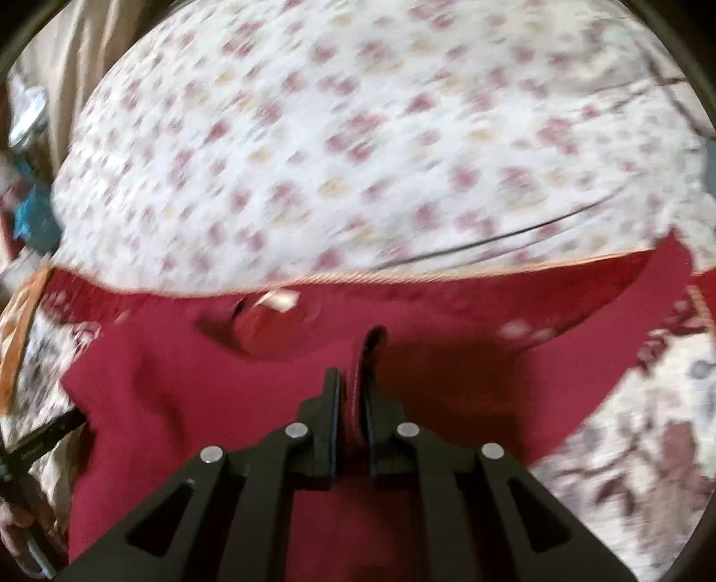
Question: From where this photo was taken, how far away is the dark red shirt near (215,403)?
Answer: 17.3 cm

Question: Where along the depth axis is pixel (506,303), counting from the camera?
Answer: 24.2 cm

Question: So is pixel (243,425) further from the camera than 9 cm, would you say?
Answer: yes

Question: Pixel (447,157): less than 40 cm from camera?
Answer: yes

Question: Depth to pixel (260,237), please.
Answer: 31.2 cm

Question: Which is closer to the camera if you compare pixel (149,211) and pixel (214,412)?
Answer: pixel (214,412)

